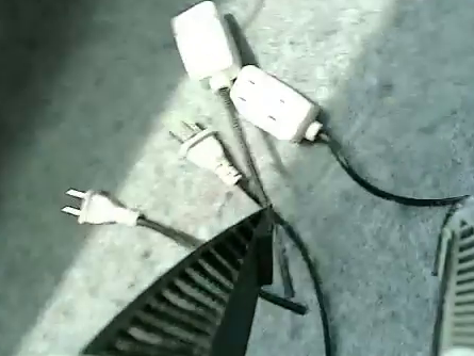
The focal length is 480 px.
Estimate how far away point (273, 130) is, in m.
0.289
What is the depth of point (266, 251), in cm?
12.1
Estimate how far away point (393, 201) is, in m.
0.280
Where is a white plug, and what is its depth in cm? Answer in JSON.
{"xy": [270, 103], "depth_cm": 28.5}
